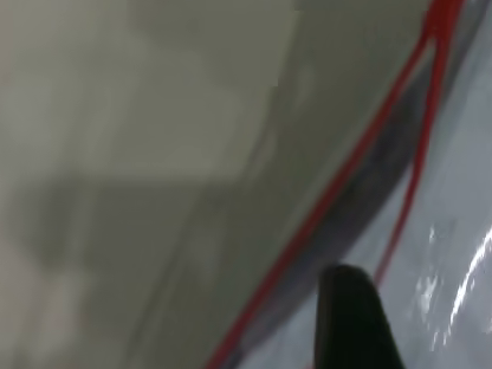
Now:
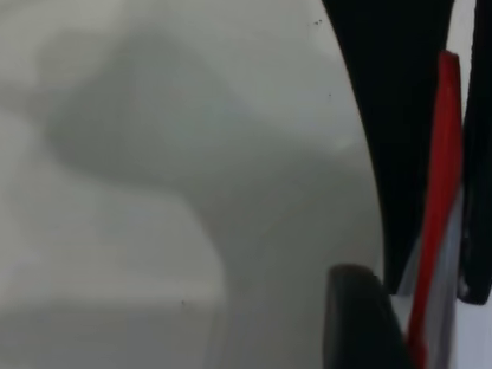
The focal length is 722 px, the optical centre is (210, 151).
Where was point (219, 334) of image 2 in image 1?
[297, 132]
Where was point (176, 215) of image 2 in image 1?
[283, 27]
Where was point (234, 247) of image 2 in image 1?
[327, 65]
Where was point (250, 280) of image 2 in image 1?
[333, 96]
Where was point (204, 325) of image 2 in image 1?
[286, 122]
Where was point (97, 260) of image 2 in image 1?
[210, 48]
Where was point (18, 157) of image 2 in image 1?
out of view
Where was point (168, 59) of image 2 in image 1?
out of view
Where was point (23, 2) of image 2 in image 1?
out of view
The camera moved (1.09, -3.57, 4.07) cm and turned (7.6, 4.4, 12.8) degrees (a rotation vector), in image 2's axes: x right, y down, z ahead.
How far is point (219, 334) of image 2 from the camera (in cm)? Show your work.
Match in image 1: (297, 132)
Lens distortion: small
With the camera's turn undone = (297, 132) rotated by (-7.6, -4.4, -12.8) degrees = (246, 214)
Shift in y = 214 - 334 = -120 px
Pixels from centre = 214 - 151 = 63 px
Depth = (focal length * move down - pixels from centre * move ahead) / shift = (722 * (-3.57) - 63 * 4.07) / (-120) = (-2577.54 - 256.41) / (-120) = -2833.95 / (-120) = 23.6 cm
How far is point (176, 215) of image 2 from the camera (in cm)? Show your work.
Match in image 1: (283, 27)
Lens distortion: small
With the camera's turn undone = (283, 27) rotated by (-7.6, -4.4, -12.8) degrees = (209, 117)
Shift in y = 117 - 215 = -98 px
Pixels from centre = 117 - 151 = -34 px
Depth = (focal length * move down - pixels from centre * move ahead) / shift = (722 * (-3.57) - (-34) * 4.07) / (-98) = (-2577.54 - (-138.38)) / (-98) = -2439.16 / (-98) = 24.9 cm
